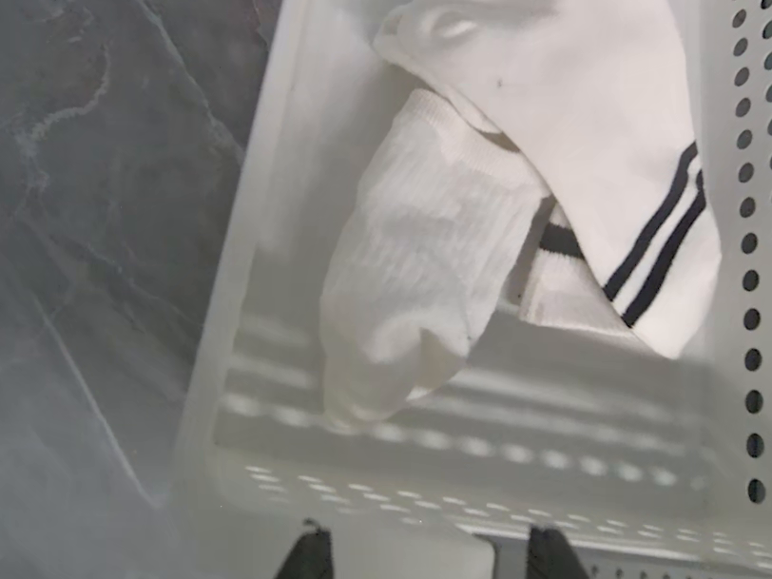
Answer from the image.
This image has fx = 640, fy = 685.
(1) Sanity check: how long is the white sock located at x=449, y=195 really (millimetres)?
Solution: 95 mm
